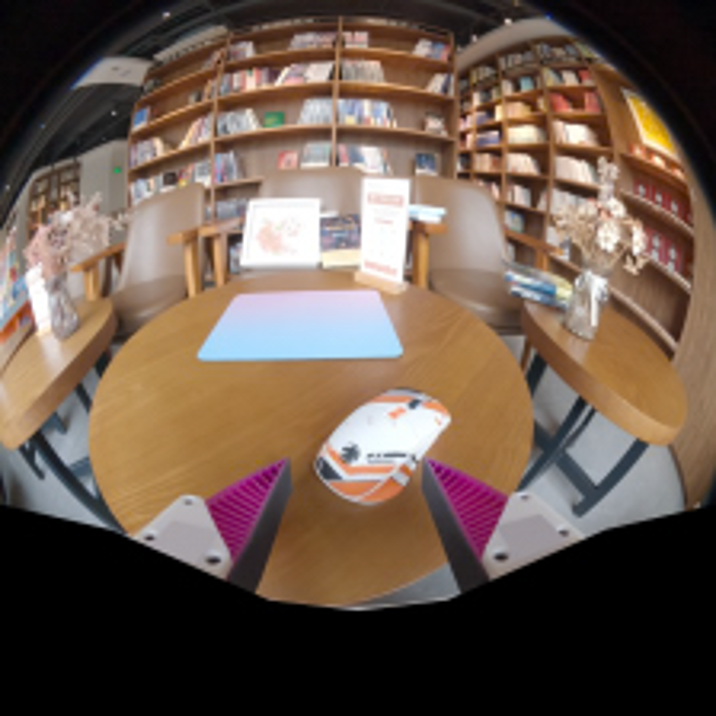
The surface at <234, 241> sits one thousand nine hundred one millimetres from the camera.
The camera is separated from the surface at <308, 177> by nine hundred seventy-six millimetres.
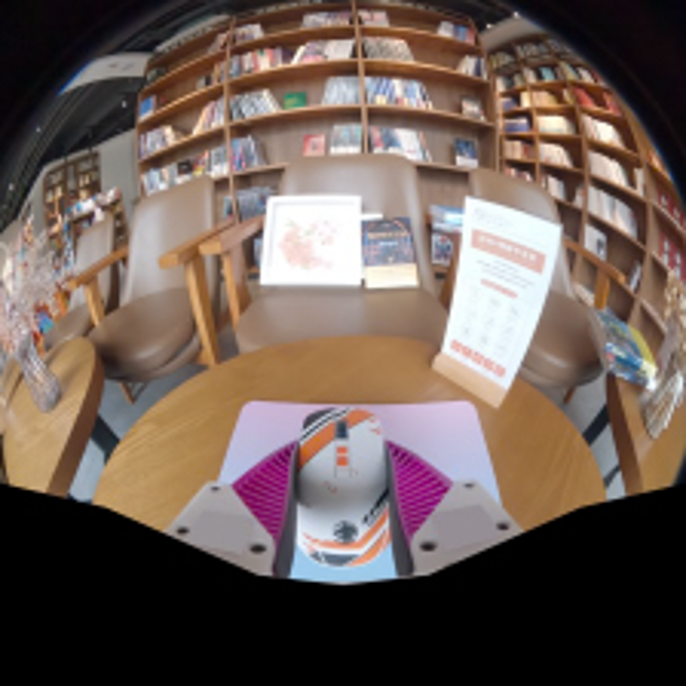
The surface at <396, 488> sits one hundred five millimetres from the camera.
The camera is separated from the surface at <136, 323> by six hundred fifty millimetres.
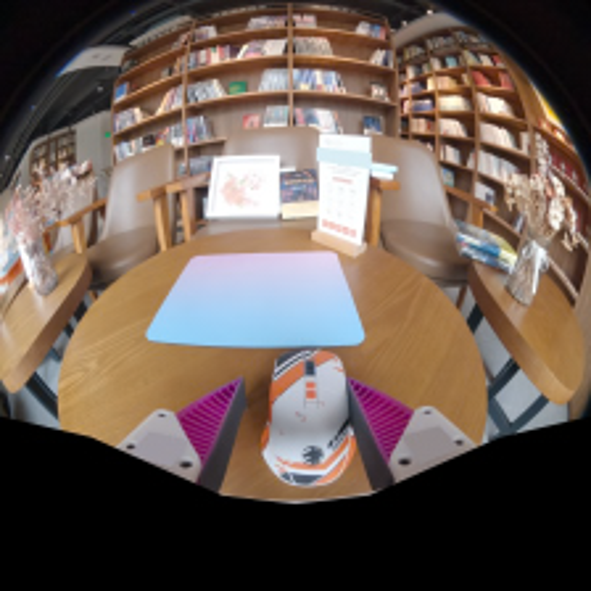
The surface at <381, 257> sits four hundred two millimetres from the camera.
The camera is separated from the surface at <215, 460> by seventy-six millimetres.
